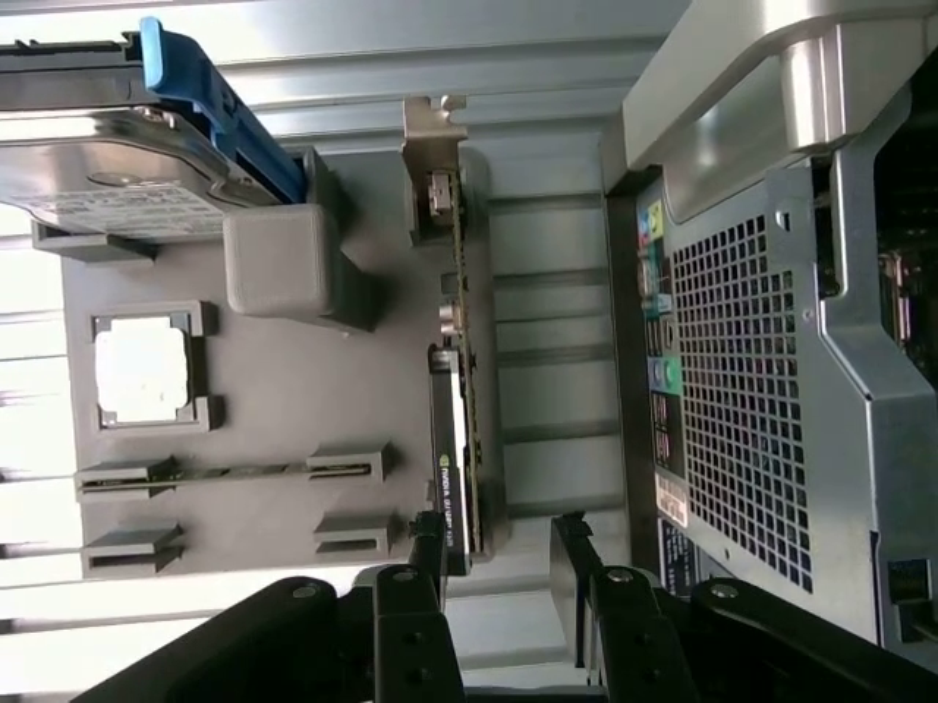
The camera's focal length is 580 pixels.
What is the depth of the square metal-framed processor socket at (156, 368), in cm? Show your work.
Actual size ≈ 6.4 cm
Endpoints: (154, 303), (159, 432)
Apparent size = √((159 − 154)² + (432 − 303)²) = 129 px
Distance from the camera = focal length × actual size / apparent size = 580 × 6.4 / 129 = 28.8 cm
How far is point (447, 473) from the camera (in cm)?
22.3
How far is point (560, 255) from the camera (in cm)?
30.1
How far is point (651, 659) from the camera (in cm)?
7.8
